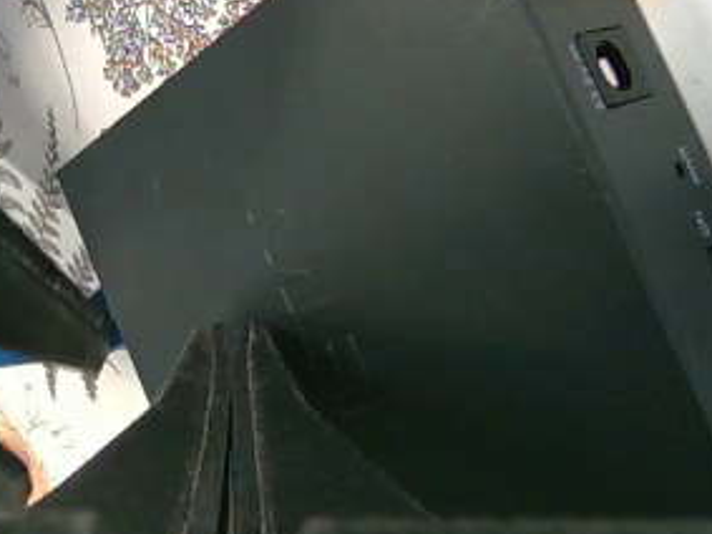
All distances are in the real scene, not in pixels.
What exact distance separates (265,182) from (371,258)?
0.021 m

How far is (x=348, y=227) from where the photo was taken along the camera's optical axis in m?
0.132

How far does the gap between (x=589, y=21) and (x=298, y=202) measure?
0.149 ft

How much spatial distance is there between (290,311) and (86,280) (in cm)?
9.7

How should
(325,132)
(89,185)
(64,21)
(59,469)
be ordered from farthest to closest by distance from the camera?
(59,469)
(64,21)
(89,185)
(325,132)

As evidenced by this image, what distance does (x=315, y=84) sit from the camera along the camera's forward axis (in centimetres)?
12.9

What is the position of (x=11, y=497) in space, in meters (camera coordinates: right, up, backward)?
(-0.058, -0.039, -0.163)

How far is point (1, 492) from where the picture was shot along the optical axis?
6.36 inches

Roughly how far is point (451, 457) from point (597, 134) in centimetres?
4.6

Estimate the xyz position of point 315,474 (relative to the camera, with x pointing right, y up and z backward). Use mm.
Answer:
(-4, -18, -89)

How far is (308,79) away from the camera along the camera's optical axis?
0.130 metres

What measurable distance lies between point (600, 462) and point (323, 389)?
0.042 m

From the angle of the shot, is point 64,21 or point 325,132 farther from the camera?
point 64,21

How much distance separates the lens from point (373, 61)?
122 mm

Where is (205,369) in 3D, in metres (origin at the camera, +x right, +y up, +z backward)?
(-0.019, -0.013, -0.122)

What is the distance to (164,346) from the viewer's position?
0.167 m

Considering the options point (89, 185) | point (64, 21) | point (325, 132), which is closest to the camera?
point (325, 132)

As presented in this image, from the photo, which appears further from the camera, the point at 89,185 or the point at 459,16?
the point at 89,185

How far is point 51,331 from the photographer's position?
18.7cm

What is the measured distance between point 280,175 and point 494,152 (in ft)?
0.116

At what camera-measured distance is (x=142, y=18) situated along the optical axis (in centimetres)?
18.7

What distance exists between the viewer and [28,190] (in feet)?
0.760
